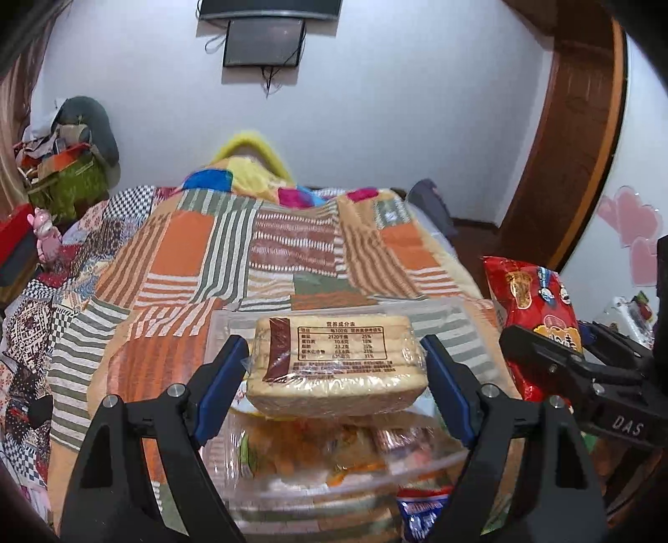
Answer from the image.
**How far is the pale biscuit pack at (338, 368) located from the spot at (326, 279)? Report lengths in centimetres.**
39.7 cm

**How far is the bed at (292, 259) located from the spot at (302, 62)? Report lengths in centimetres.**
121.0 cm

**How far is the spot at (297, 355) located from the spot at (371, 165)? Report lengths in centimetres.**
161.4 cm

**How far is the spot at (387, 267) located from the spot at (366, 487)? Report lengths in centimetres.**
43.1 cm

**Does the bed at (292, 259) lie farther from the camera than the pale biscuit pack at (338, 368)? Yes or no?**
Yes

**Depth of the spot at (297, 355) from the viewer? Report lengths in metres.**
0.092 m

